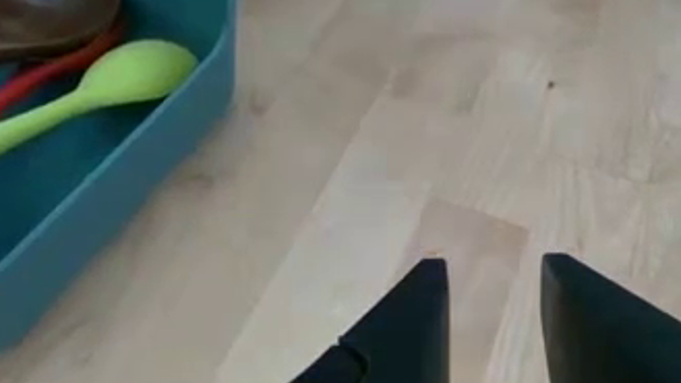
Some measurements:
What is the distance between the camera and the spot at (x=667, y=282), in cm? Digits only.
27.5

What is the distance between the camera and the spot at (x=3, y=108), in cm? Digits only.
30.2

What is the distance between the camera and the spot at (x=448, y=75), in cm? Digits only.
35.0

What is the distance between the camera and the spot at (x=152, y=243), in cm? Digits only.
29.8

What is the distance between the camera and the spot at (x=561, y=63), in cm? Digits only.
35.4

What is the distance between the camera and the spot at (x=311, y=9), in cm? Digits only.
38.5

